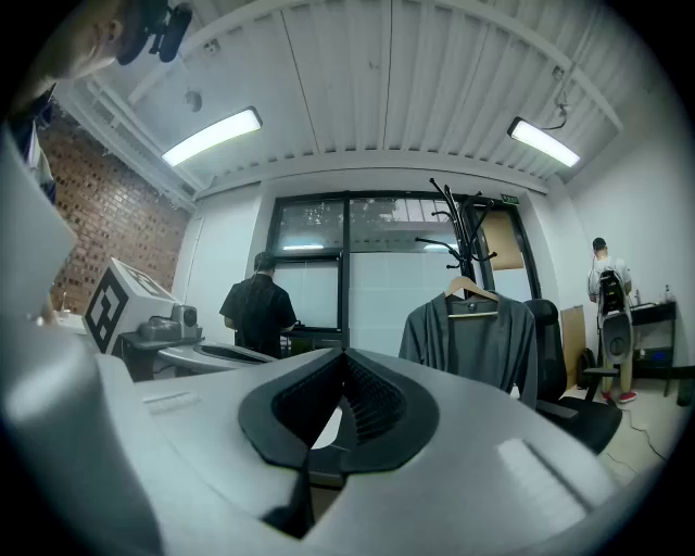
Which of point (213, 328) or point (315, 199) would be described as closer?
point (213, 328)

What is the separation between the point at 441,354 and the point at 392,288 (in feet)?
4.303

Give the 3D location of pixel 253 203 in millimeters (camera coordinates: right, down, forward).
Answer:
(-1123, -841, 1738)

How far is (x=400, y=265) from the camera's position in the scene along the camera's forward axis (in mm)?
1860

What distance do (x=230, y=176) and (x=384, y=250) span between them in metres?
2.314

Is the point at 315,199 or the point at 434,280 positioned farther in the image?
the point at 315,199

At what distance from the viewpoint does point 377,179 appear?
184.5 centimetres

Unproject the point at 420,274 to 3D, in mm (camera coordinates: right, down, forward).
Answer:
(863, 11, 1809)

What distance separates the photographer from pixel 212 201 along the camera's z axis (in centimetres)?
187.2

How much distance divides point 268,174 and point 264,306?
163.6cm

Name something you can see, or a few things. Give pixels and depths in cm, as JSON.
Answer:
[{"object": "robe", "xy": [469, 339], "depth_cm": 47.3}]

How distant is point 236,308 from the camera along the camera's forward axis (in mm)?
1042

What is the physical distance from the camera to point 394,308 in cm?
174.1

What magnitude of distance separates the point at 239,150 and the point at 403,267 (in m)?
2.420

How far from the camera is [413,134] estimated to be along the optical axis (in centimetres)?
139.4

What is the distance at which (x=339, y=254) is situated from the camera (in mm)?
1851

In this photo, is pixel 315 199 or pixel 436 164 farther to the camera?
pixel 315 199

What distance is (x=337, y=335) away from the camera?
5.377 feet
